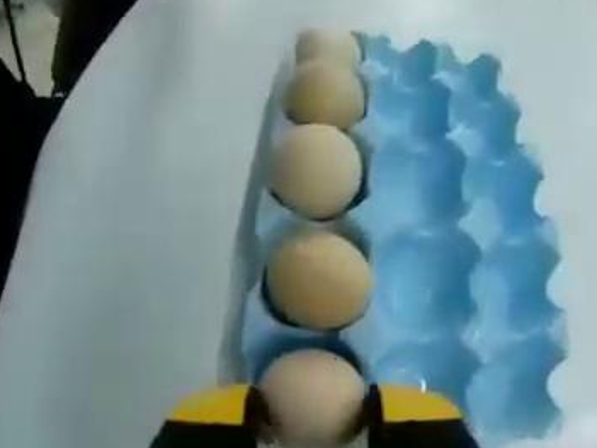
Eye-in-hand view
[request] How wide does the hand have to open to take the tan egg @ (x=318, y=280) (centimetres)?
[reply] 3.9
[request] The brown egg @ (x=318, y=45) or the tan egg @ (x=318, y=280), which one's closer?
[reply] tan egg
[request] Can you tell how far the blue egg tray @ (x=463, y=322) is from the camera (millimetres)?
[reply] 132
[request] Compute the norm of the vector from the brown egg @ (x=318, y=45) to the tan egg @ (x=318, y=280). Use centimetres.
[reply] 13.7
